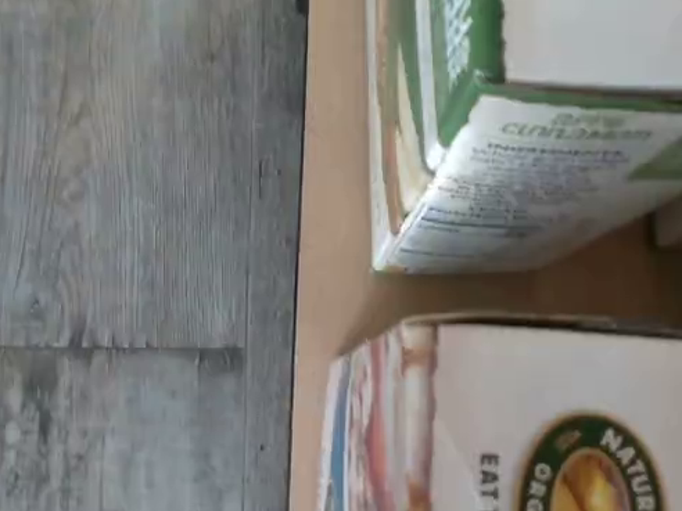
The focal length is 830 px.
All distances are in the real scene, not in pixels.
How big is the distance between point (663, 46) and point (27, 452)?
35.0 centimetres

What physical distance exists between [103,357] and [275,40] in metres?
0.179

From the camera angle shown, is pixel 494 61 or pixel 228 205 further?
pixel 228 205

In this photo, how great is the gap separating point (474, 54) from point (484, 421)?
0.184 feet

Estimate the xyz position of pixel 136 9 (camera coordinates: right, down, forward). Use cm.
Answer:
(-10.3, -12.4, 43.2)

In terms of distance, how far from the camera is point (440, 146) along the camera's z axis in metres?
0.163

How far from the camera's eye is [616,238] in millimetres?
330

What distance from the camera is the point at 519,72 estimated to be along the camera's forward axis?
128mm

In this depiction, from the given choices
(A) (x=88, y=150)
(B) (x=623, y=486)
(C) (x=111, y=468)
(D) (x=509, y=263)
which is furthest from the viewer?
(A) (x=88, y=150)

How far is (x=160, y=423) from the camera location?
1.295 feet

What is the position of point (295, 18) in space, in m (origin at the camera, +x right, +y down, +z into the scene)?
(-0.023, -0.120, 0.432)

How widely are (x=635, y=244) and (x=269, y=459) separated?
0.628 feet

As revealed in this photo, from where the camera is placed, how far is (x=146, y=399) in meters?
0.397

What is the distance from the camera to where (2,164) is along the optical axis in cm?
41.7

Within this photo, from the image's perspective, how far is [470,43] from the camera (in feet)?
0.430

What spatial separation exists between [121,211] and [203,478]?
135mm

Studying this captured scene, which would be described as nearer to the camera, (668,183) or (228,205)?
(668,183)

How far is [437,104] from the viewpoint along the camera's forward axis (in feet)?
0.524

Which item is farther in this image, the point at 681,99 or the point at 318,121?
the point at 318,121

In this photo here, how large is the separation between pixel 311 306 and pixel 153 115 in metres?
0.155

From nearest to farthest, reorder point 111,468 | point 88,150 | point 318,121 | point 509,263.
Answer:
point 509,263 < point 318,121 < point 111,468 < point 88,150

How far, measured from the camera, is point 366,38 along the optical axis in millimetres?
338

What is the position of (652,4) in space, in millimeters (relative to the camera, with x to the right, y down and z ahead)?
(48, -39, 131)
